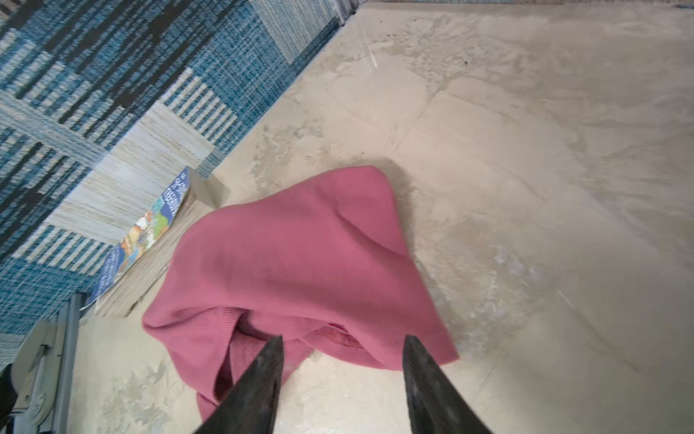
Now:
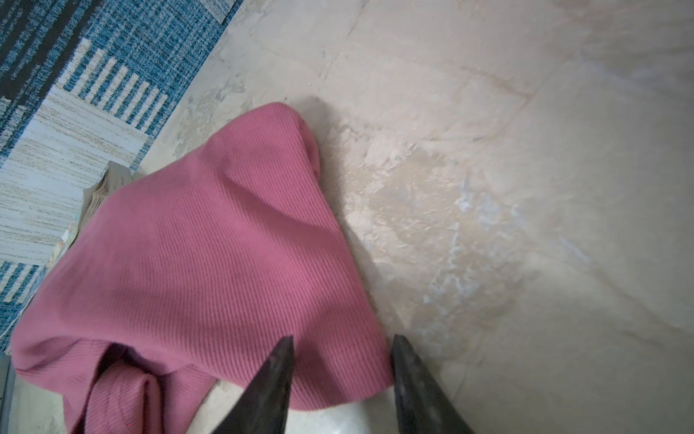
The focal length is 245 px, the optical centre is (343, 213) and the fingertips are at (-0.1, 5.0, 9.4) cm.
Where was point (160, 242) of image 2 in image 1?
[290, 251]
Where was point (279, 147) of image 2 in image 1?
[377, 200]
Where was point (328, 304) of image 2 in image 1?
[413, 309]
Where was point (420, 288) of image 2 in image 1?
[468, 307]
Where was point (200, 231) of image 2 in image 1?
[320, 248]
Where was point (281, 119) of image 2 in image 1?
[376, 179]
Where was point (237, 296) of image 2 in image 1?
[349, 295]
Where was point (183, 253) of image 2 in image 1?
[308, 261]
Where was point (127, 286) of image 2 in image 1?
[271, 278]
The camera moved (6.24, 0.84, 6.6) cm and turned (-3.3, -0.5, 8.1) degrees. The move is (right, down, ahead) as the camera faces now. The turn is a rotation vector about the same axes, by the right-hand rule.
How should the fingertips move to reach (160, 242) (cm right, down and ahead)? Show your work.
In image 1: (290, 251)
Lens distortion: small
Corrected for the turn = (290, 251) rotated by (3.3, 0.5, -8.1) degrees = (297, 244)
Disparity in x = 297 − 160 = 137 px
Pixels from centre = 297 − 343 = -46 px
Depth = (focal length × move right − pixels from centre × move ahead) / disparity = (245 × 6.24 − (-46) × 6.6) / 137 = (1528.8 − (-303.6)) / 137 = 1832.4 / 137 = 13.4 cm
Right of the camera = (x − centre x) × depth / focal length = (160 − 343) × 13.4 / 245 = -10.0 cm
Down from the camera = (y − centre y) × depth / focal length = (242 − 213) × 13.4 / 245 = 1.6 cm
Offset = (right, down, depth) − fingertips = (-10.0, 1.6, 13.4) − (-0.1, 5.0, 9.4) = (-9.9, -3.4, 4.0) cm
If I closed now, would that point be between the fingertips? no
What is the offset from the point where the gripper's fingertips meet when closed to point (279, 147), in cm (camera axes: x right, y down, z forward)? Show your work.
In image 1: (377, 200)
Lens distortion: small
Corrected for the turn = (377, 200) rotated by (3.3, 0.5, -8.1) degrees = (376, 181)
Disparity in x = 376 − 279 = 97 px
Pixels from centre = 376 − 343 = 33 px
Depth = (focal length × move right − pixels from centre × move ahead) / disparity = (245 × 6.24 − 33 × 6.6) / 97 = (1528.8 − 217.8) / 97 = 1311 / 97 = 13.5 cm
Right of the camera ≈ -3.5 cm
Down from the camera ≈ -3.4 cm
Offset = (right, down, depth) − fingertips = (-3.5, -3.4, 13.5) − (-0.1, 5.0, 9.4) = (-3.4, -8.4, 4.1) cm
If I closed now, would that point be between the fingertips? no
